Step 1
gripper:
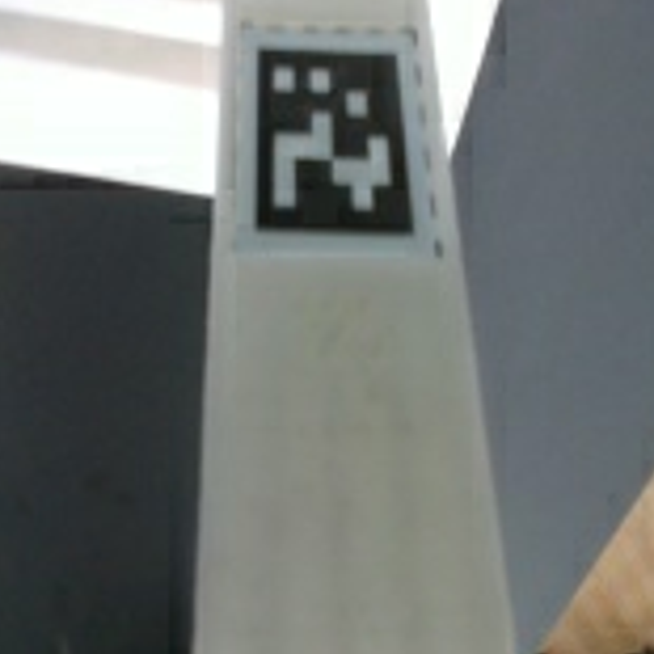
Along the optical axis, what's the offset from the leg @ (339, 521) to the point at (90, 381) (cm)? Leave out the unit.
19
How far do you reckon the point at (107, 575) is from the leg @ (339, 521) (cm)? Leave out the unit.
29
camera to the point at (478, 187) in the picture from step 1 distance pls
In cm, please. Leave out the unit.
23
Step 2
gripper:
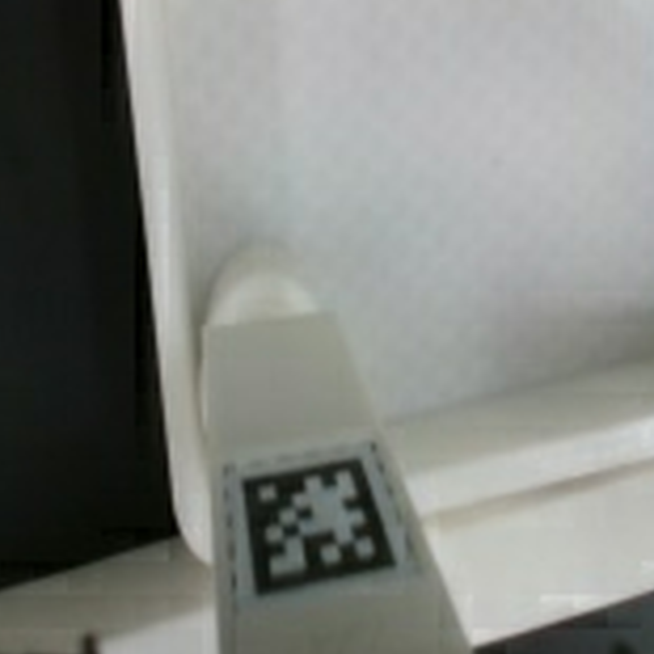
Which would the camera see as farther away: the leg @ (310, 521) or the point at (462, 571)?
point at (462, 571)
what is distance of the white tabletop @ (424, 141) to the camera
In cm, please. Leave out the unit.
19
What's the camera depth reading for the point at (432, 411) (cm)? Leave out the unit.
20
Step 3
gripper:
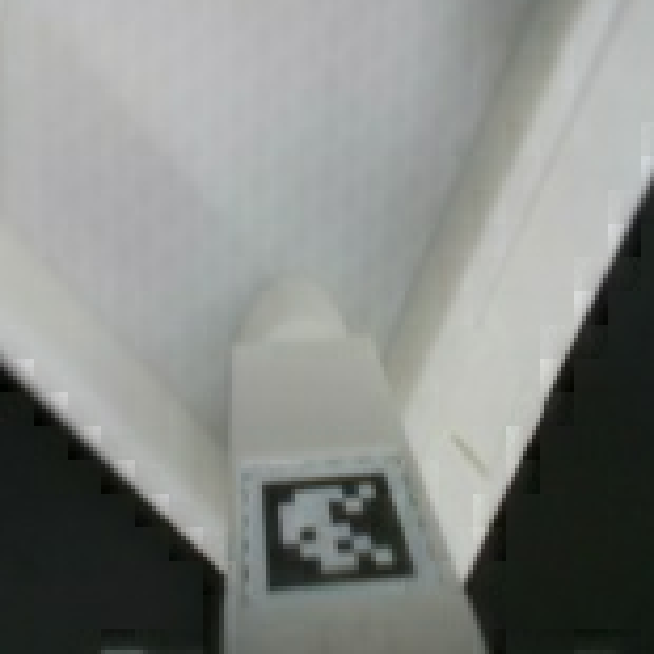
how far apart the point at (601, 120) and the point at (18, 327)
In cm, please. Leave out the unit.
13
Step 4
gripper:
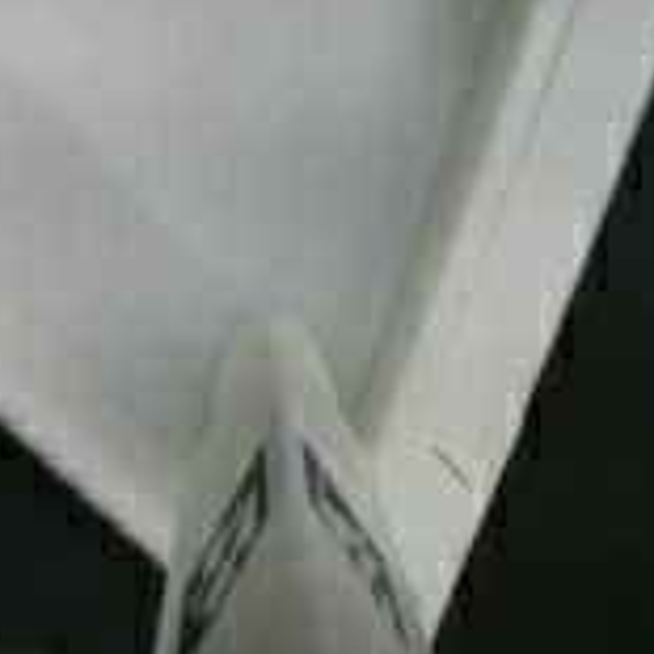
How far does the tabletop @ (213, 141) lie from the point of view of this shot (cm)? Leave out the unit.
17
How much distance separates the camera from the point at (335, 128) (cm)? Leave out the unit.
17
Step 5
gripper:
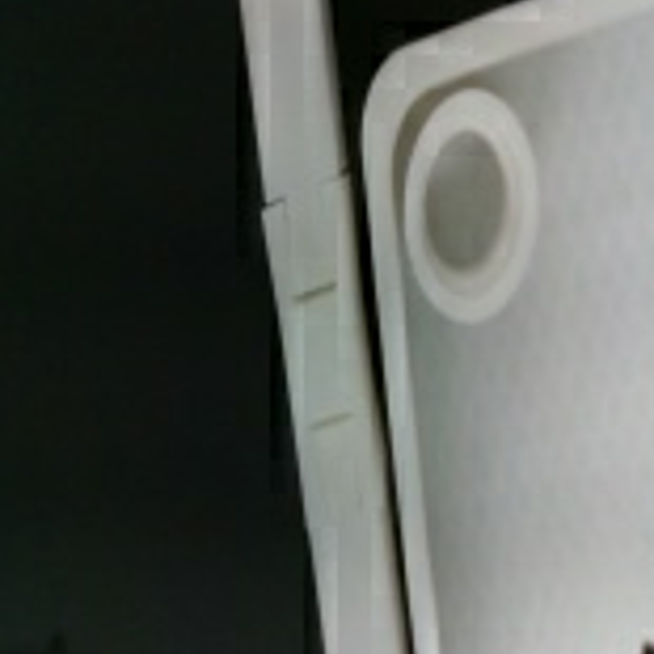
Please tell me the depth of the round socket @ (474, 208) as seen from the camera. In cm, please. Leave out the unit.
19
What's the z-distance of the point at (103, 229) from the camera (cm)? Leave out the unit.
21
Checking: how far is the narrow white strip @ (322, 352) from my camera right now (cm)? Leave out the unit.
18
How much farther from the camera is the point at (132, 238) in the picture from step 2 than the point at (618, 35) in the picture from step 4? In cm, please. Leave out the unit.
3
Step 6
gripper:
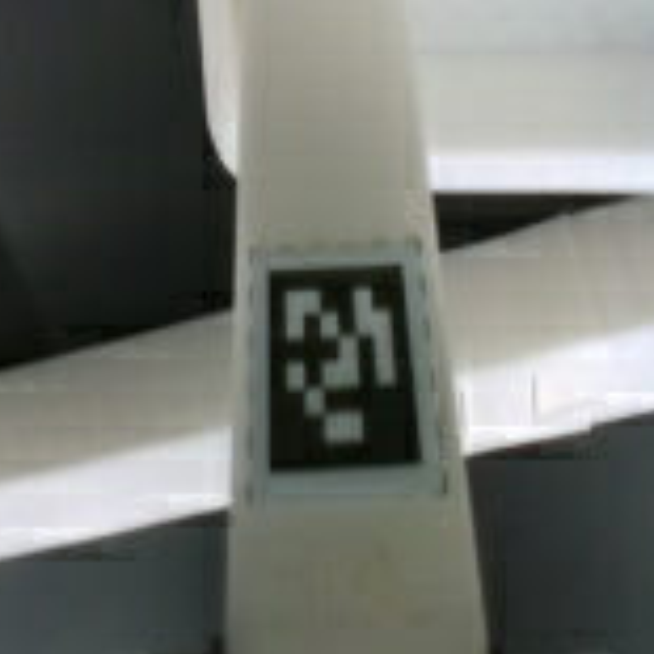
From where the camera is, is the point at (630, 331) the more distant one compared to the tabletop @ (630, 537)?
no
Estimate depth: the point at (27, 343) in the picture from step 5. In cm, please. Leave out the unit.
22
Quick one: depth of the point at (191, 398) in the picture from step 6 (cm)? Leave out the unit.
21
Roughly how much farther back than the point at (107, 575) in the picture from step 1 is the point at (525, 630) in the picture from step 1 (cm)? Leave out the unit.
8
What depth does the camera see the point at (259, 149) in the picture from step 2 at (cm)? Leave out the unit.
18
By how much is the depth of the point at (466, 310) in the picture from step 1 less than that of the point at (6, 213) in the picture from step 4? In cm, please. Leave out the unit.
8
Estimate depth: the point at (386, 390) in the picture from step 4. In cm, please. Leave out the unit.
16
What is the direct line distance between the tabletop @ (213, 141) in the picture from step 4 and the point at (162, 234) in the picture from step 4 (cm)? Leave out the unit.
2
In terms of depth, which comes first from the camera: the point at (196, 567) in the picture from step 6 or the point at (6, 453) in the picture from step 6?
point at (6, 453) in the picture from step 6
